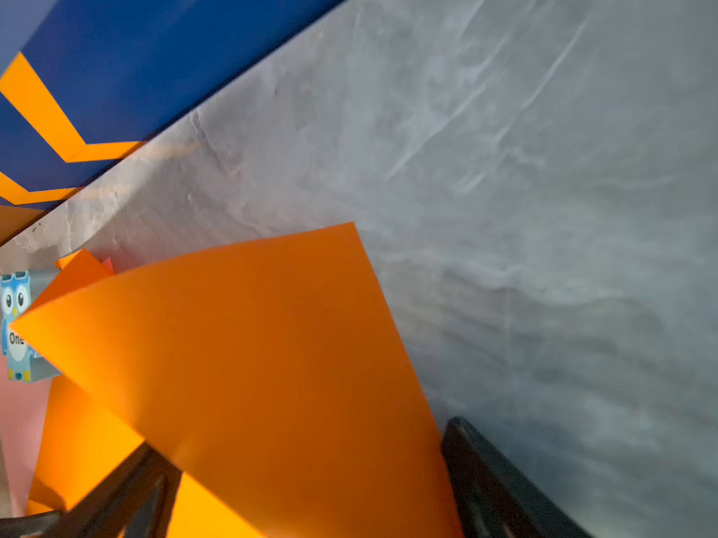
Question: Is the small blue owl block at (28, 368) leftward or rightward of the gripper? Reply in plain English.
Answer: Should be left.

Question: Estimate depth: the small blue owl block at (28, 368). Report lengths in mm. Reply in plain English.
Answer: Its depth is about 209 millimeters.

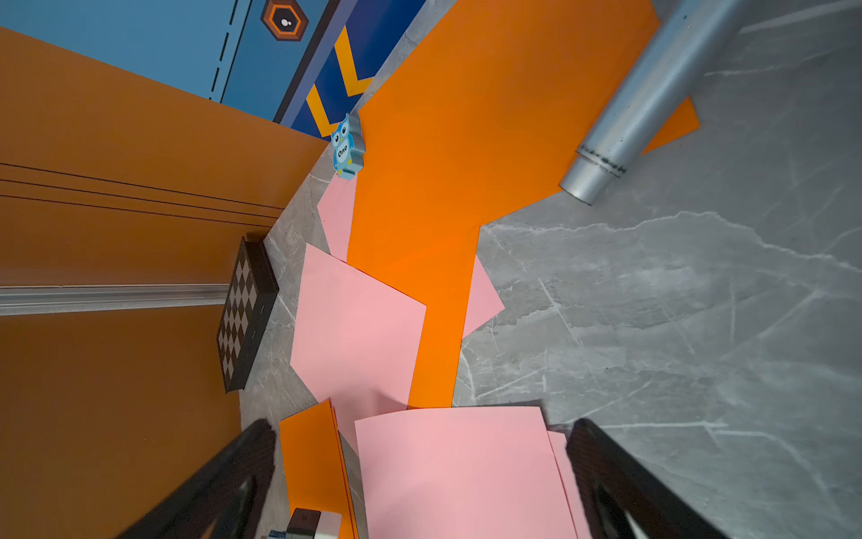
Question: Is the silver metal cylinder at (696, 32) leftward or rightward of the gripper? Reply in plain English.
Answer: Should be right.

Question: Estimate depth: the orange sheet at (477, 122). Report lengths in mm. Reply in plain English.
Answer: Its depth is about 276 millimeters.

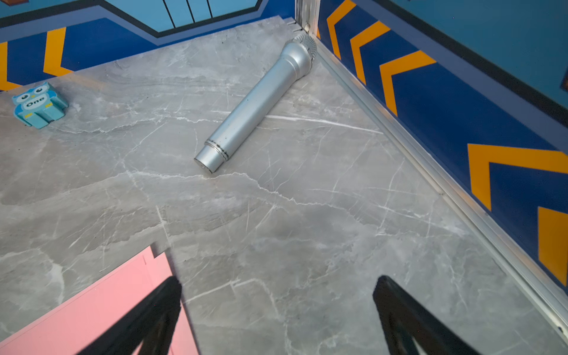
Question: Is the blue owl block at (46, 112) leftward or rightward of the gripper? Reply in plain English.
Answer: Should be left.

Question: Estimate depth: the blue owl block at (46, 112). Report lengths in mm. Reply in plain English.
Answer: Its depth is about 282 millimeters.

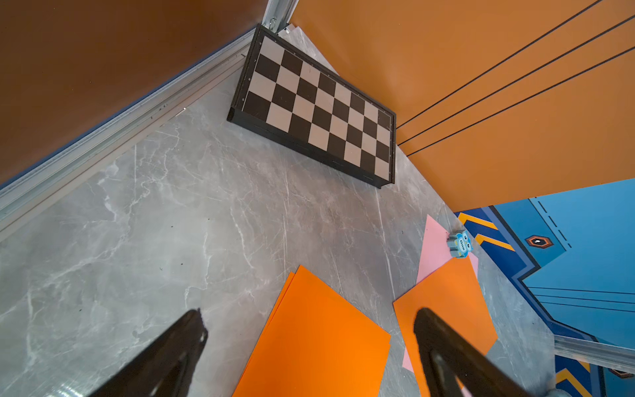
Question: Is the orange sheet at (320, 352) leftward or rightward of the gripper? Reply in plain English.
Answer: Should be right.

Question: Estimate depth: the orange sheet at (320, 352). Report lengths in mm. Reply in plain English.
Answer: Its depth is about 324 millimeters.

